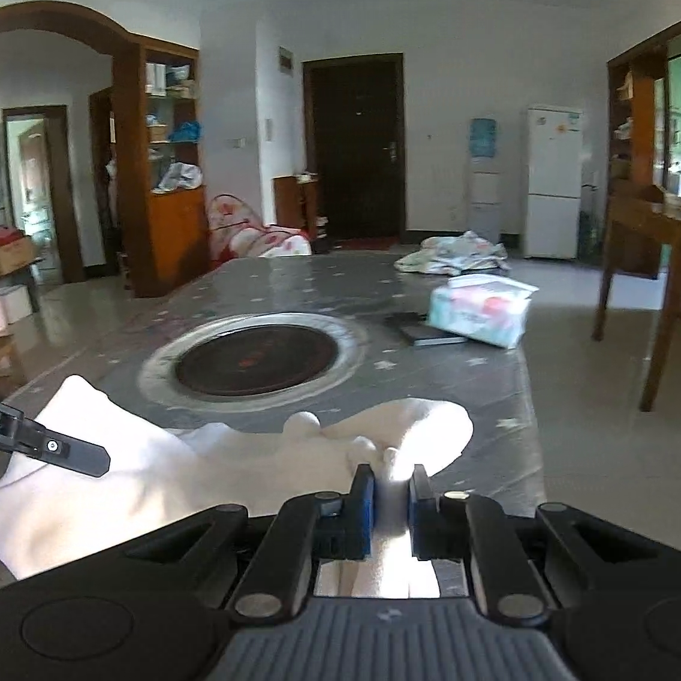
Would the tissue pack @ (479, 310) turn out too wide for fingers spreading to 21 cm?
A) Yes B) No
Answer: B
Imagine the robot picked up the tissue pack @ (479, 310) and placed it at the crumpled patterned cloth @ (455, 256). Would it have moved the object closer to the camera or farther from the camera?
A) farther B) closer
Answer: A
